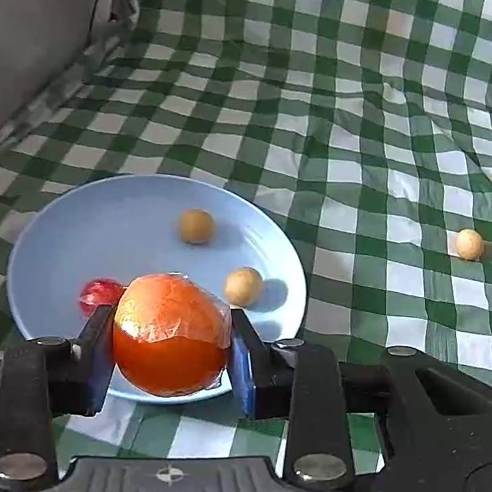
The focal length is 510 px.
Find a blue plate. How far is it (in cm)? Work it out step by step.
Location: (115, 227)
Endpoints: (10, 256), (299, 258)
Apparent span = √((299 - 10)² + (258 - 256)²) = 289 px
True span ≈ 20.0 cm
Distance = focal length · true span / apparent span = 510 · 20.0 / 289 = 35.3 cm
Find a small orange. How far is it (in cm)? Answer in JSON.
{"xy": [172, 338], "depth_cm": 12.1}
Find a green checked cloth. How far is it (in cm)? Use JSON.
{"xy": [421, 13], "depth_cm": 56.0}
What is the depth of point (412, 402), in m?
0.071
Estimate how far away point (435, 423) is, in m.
0.063
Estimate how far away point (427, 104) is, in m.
0.562
